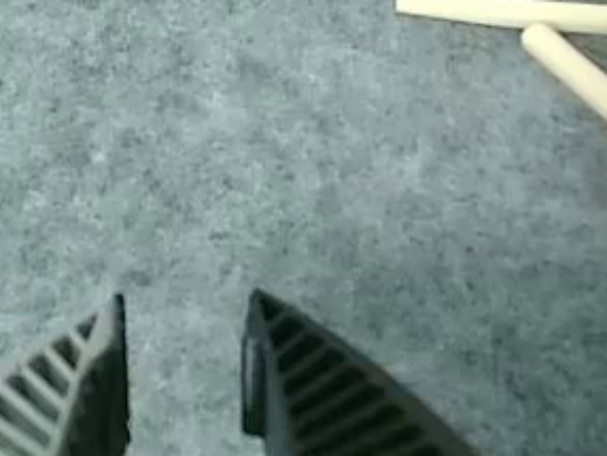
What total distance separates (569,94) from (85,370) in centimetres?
10.5

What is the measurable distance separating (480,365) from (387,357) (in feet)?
0.051

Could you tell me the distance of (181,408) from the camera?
0.171 m

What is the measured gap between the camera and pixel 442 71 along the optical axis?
179 millimetres

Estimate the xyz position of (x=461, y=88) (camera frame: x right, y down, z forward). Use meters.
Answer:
(0.029, -0.026, 0.178)

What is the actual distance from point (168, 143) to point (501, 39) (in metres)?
0.064

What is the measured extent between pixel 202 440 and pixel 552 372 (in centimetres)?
6.0

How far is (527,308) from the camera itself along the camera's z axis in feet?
0.558

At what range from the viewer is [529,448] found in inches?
6.55

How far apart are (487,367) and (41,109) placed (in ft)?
0.315

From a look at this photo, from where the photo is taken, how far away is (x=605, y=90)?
0.542 feet

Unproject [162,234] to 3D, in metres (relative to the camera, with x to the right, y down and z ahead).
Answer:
(-0.026, 0.001, 0.177)

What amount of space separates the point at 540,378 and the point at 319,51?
0.070m

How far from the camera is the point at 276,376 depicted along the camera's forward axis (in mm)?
114

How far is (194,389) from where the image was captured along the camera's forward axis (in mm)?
172

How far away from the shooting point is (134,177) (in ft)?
0.590

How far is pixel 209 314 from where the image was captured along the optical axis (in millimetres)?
173

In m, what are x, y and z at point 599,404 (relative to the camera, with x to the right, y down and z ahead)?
(0.048, 0.029, 0.168)
